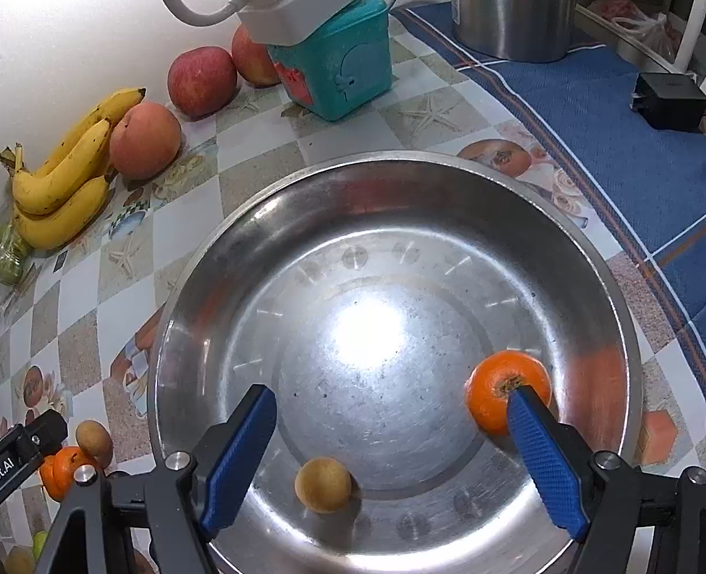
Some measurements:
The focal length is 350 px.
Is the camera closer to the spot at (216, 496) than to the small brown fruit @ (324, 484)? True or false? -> True.
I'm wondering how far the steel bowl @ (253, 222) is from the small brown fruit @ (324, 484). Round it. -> About 5 in.
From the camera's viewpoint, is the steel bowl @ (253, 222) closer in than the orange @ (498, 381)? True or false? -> False.
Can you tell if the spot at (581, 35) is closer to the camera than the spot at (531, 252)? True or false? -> False.
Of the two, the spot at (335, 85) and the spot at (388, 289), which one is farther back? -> The spot at (335, 85).
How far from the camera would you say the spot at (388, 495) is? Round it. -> About 6 in.
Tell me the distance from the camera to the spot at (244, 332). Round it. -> About 8 in.
